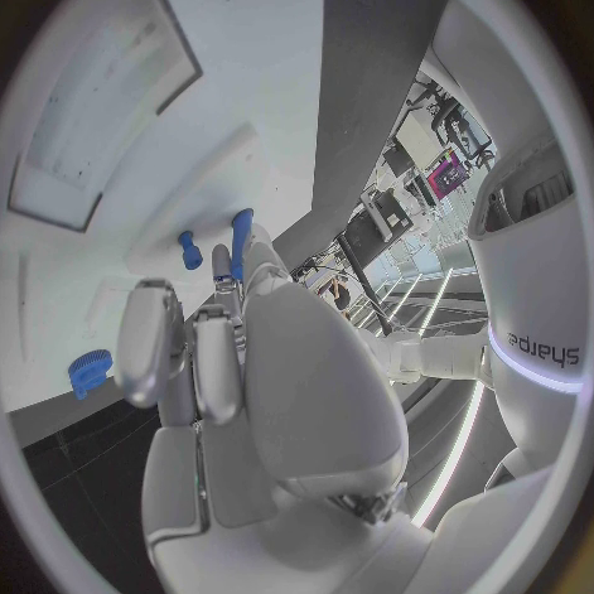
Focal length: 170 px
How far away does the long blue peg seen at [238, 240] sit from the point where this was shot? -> Approx. 120 mm
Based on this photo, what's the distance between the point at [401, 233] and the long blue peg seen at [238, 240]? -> Approx. 1308 mm
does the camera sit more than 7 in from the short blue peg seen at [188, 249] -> No
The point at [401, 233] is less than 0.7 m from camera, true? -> No
